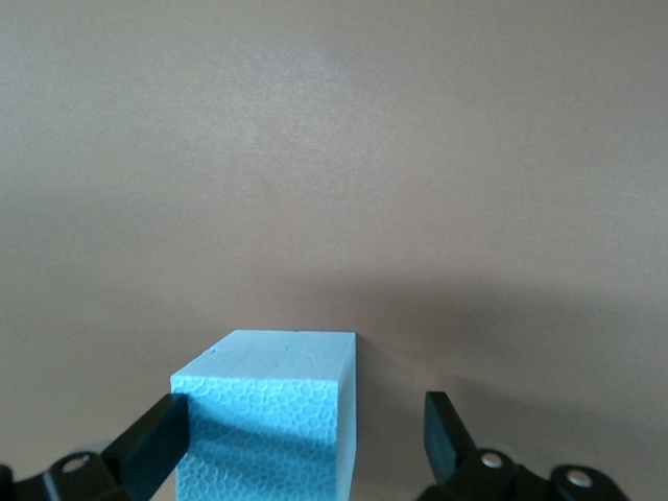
Please tell me the depth of point (637, 143) as seen from the camera.
Approx. 171 mm.
In the actual world, point (264, 29) is how far from point (105, 406)?
Approx. 204 mm.
Find the distance between point (427, 402) and the camera.
Approx. 141 mm.
Is the camera more than 91 mm away from point (264, 29)?
Yes.
Can you tell how far point (378, 327) is from the camera?
Approx. 190 mm.
Estimate depth: point (511, 358).
Approx. 185 mm.
Need depth of point (602, 220) from the camera.
Approx. 175 mm.
